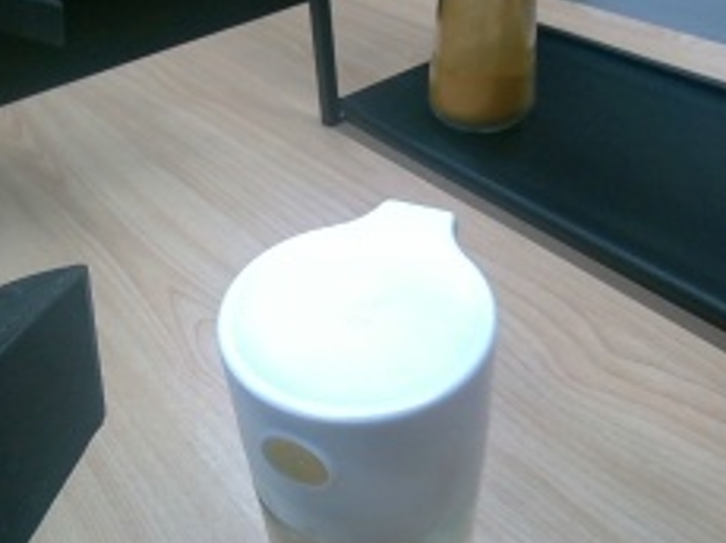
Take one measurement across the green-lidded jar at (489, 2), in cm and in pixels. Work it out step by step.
Actual span ≈ 5.7 cm
Edge pixels: (440, 0), (535, 5)
Apparent span = √((535 − 440)² + (5 − 0)²) = 95 px
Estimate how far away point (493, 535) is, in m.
0.253
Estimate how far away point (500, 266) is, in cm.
37.6
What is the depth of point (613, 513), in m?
0.256
